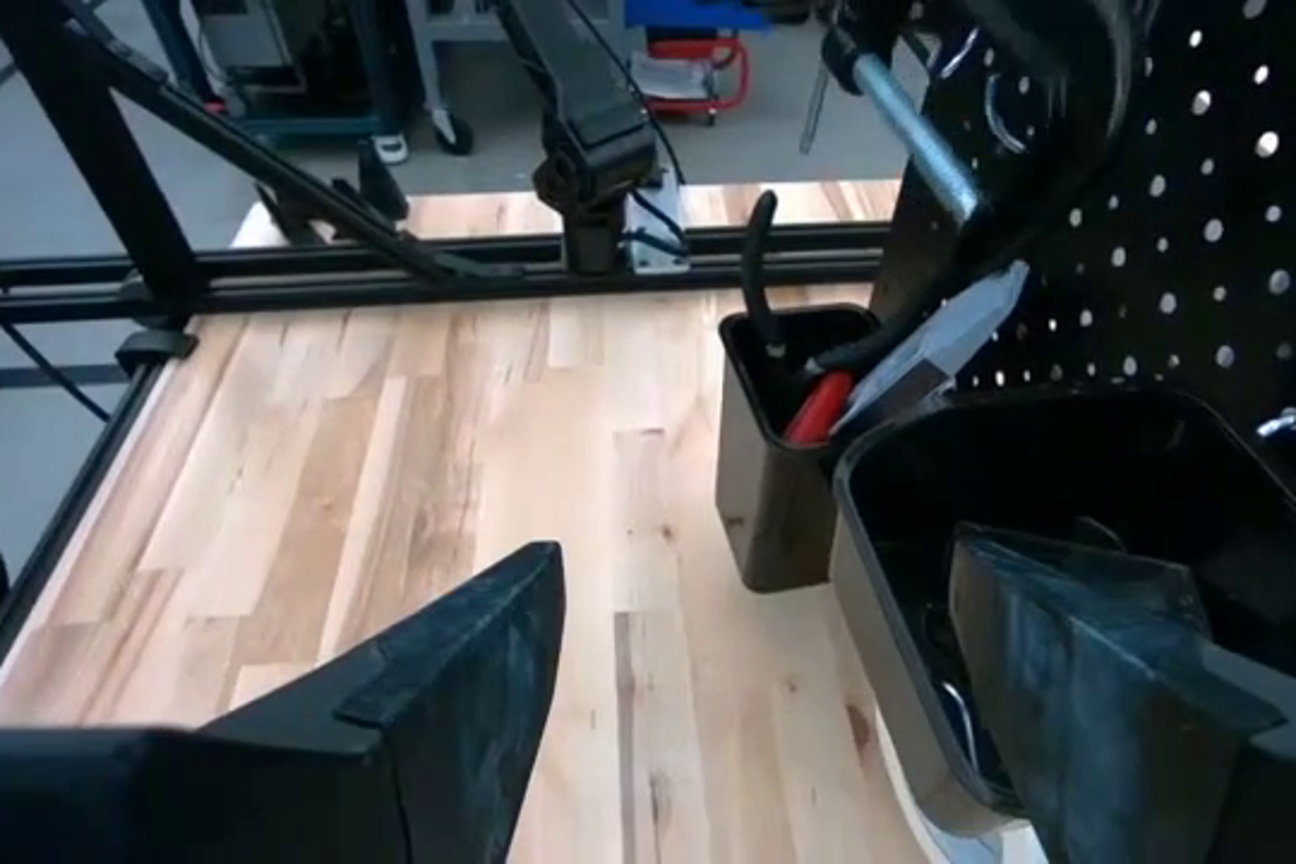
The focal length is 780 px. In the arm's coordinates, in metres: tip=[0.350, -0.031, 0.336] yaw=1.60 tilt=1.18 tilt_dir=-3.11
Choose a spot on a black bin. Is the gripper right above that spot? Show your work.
Black bin: pixel (1261, 517)
Spot straight below the gripper: below the picture
Gap right in the picture ≈ 0.137 m
Gap up in the picture ≈ 0.063 m
Picture right, in the arm's axes = (cos(yaw), sin(yaw)) = (cos(1.60), sin(1.60)) = (-0.029, 1.000)
Picture up, in the arm's axes = (-sin(yaw), cos(yaw)) = (-1.000, -0.029)
Move = gap right × picture right + gap up × picture up = 0.137 × (-0.029, 1.000) + 0.063 × (-1.000, -0.029) = (-0.067, 0.135) m
Goal = tip + move = (0.350, -0.031) + (-0.067, 0.135) = (0.283, 0.104) m
Length of the move = √((-0.067)² + 0.135²) = 0.151 m
Lined up (within 0.02 m)? 0.151 ≥ 0.02, so no
